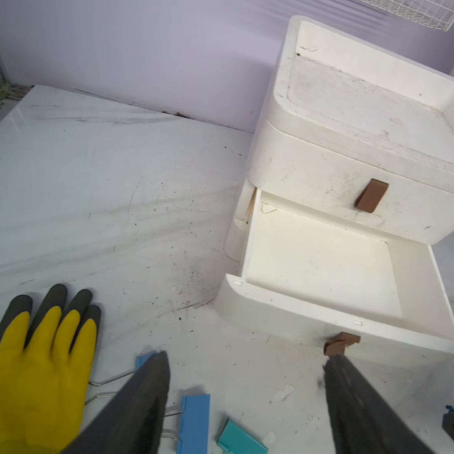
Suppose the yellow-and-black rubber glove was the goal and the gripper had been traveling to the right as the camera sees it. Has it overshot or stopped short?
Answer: overshot
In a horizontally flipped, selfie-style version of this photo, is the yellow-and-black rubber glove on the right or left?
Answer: right
